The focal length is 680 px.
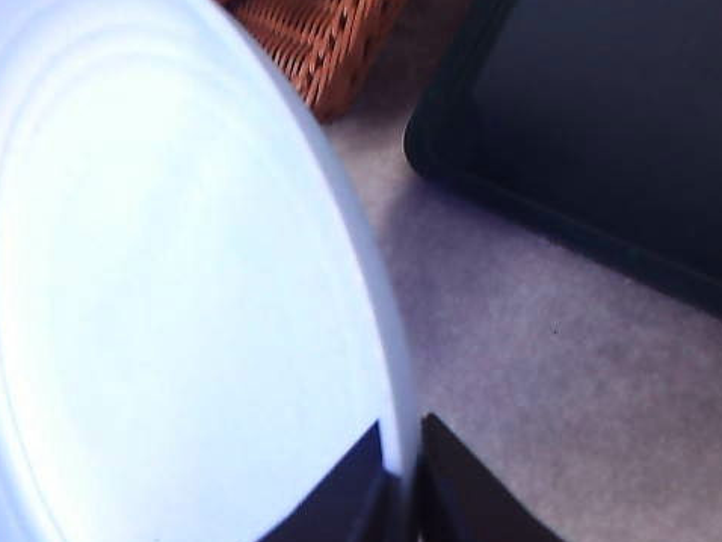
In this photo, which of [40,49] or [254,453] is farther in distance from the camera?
[40,49]

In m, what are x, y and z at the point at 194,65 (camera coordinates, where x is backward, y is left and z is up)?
(-0.149, 0.036, 0.044)

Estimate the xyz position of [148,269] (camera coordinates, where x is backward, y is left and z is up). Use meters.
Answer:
(-0.172, 0.052, 0.000)

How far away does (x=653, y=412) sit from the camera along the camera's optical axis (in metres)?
0.255

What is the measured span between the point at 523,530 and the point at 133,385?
5.09 inches

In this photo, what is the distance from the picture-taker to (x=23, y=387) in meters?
0.218

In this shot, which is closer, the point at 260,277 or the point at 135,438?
the point at 260,277

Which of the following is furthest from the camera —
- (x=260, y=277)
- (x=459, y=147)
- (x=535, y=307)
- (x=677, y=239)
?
(x=459, y=147)

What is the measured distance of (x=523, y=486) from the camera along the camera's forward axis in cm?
27.3

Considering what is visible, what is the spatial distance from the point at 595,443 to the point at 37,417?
0.649ft

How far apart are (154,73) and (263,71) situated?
0.067m

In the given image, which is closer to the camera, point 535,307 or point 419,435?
point 419,435

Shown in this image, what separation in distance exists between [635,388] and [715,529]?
5.5cm

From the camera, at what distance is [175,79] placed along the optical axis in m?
0.154

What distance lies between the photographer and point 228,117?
0.145 meters

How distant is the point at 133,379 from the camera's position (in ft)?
0.597

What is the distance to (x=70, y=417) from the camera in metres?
0.205

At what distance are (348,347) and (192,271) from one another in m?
0.050

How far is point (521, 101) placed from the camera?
1.029 ft

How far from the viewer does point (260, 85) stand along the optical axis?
0.102 m

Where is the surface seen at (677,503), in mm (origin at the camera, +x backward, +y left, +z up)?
(-244, -116, -85)

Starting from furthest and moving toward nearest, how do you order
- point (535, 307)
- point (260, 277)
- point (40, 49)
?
point (535, 307)
point (40, 49)
point (260, 277)

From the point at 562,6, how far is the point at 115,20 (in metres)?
0.227
